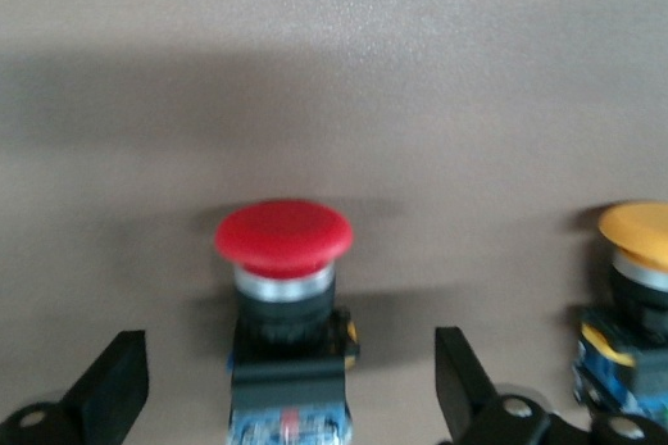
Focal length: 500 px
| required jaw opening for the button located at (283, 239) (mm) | 38 |
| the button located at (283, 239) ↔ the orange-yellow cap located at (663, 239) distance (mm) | 113 |
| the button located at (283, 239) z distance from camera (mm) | 133 |
